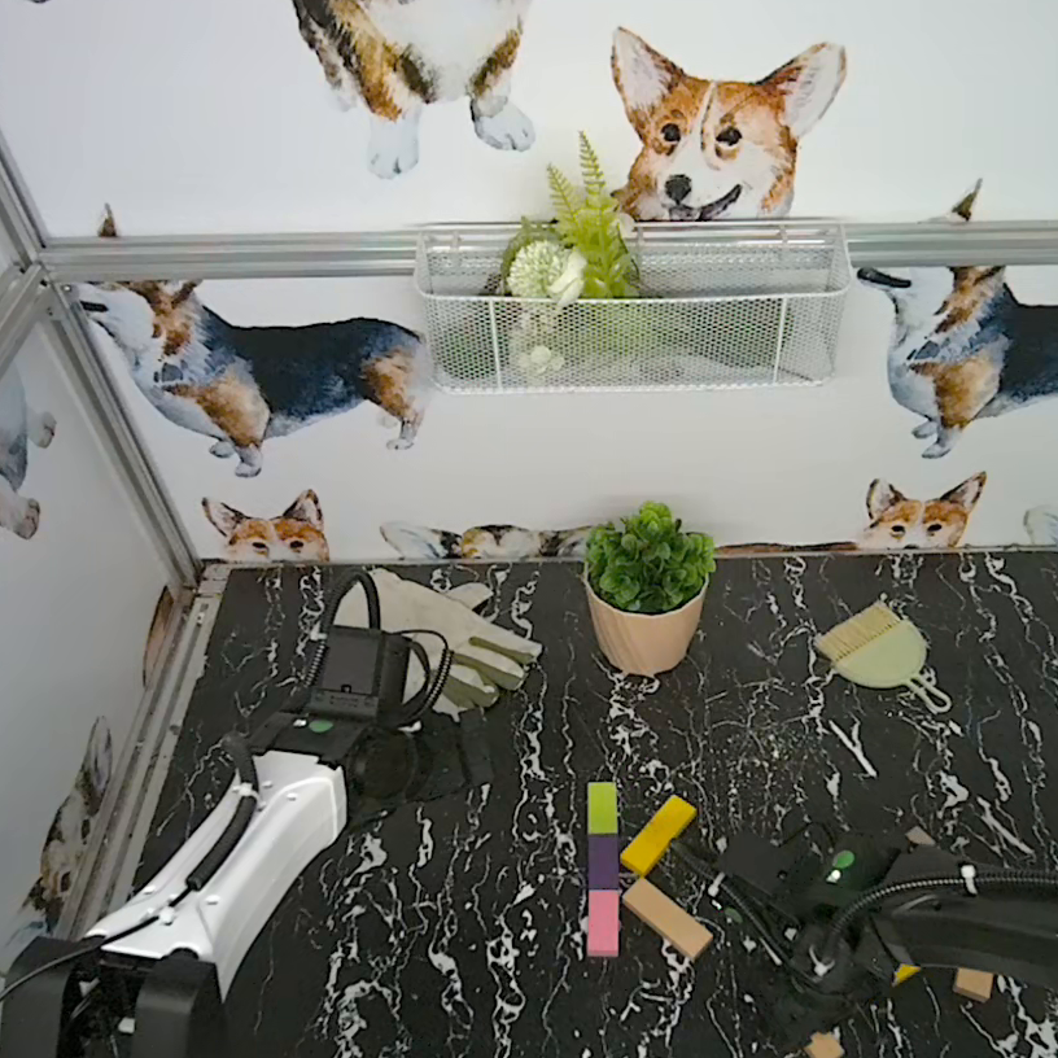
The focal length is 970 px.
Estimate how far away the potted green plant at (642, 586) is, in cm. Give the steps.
True size ≈ 19.3 cm
Endpoints: (622, 670), (662, 501)
Size in the image = √((662 - 622)² + (670 - 501)²) = 174 px
Distance from the camera = focal length × true size / size in the image = 970 × 19.3 / 174 = 107.6 cm
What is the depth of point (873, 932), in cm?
60.2
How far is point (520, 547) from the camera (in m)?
1.266
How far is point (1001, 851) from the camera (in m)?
0.976
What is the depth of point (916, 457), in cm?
116.9
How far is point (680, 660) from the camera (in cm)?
112.4
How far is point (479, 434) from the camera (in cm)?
114.2
